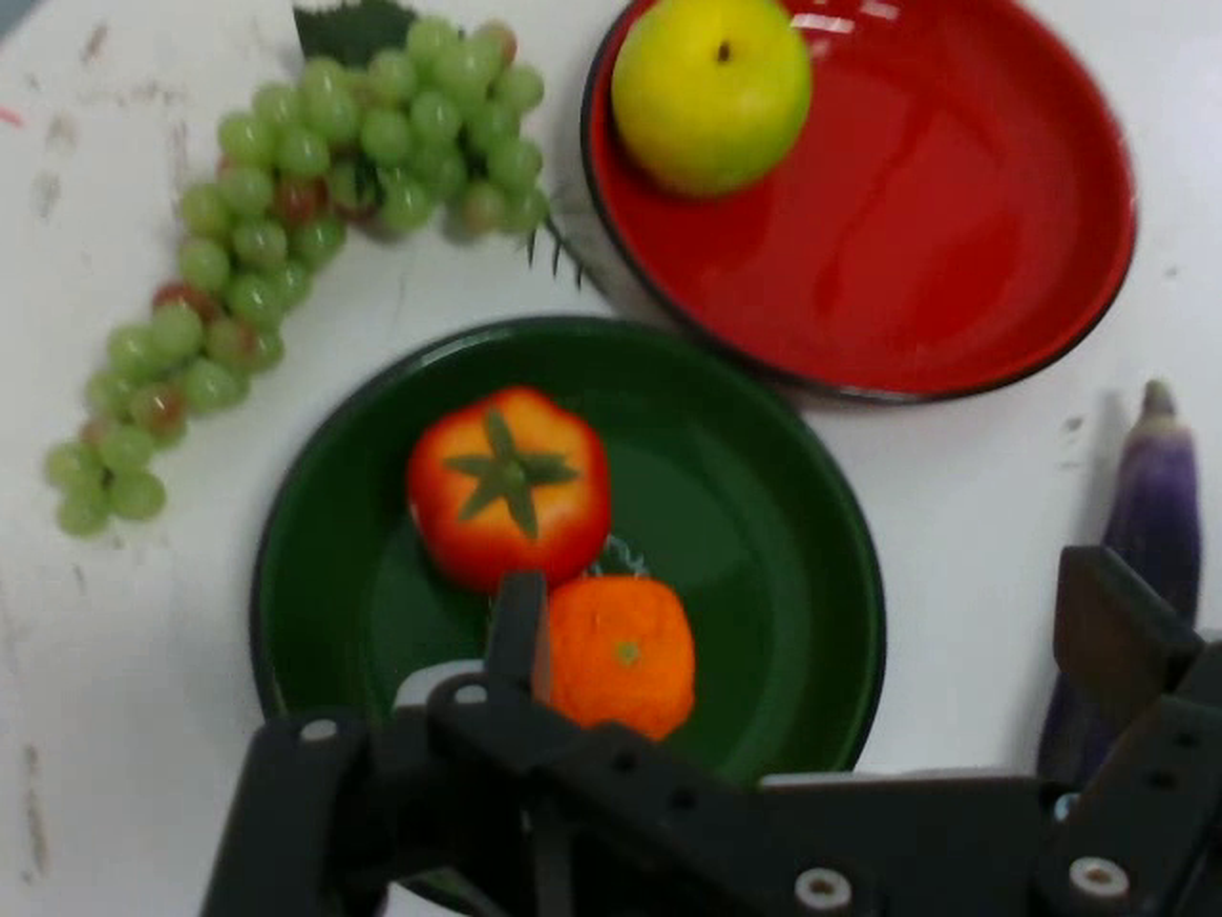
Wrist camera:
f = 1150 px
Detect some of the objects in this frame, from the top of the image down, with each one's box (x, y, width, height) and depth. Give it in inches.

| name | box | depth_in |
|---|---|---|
| red plate | [582, 0, 554, 399] | 20.6 |
| yellow-green apple | [611, 0, 202, 197] | 17.9 |
| green grape bunch | [44, 15, 504, 522] | 17.3 |
| green plate | [250, 317, 634, 468] | 17.7 |
| purple eggplant | [1037, 380, 166, 407] | 17.3 |
| red tomato | [405, 386, 206, 208] | 15.2 |

